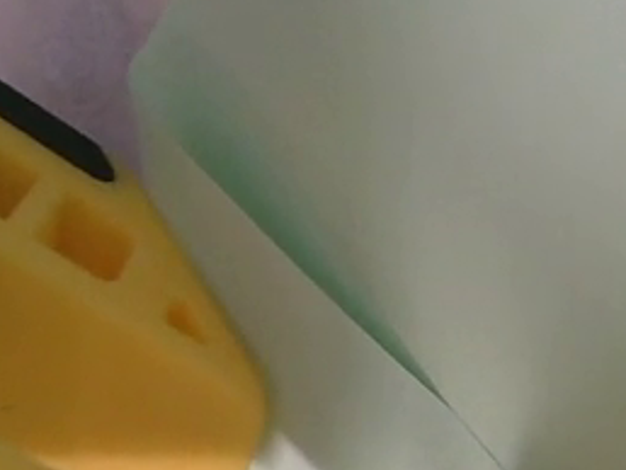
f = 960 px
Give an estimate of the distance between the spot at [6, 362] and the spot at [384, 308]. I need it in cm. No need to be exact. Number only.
4
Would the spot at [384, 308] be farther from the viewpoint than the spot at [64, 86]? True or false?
false
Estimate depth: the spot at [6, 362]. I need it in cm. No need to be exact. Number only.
10
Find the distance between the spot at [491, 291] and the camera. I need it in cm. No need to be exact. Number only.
9
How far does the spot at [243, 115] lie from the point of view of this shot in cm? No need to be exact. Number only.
12
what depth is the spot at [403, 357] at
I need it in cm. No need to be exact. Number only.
11
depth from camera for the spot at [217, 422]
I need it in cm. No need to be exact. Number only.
11
